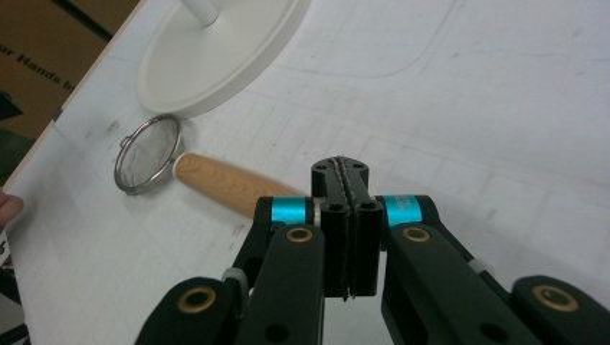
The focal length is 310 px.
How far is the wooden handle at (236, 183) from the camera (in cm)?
18.3
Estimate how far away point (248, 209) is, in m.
0.170
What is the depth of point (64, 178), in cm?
34.0
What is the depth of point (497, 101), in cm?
13.7
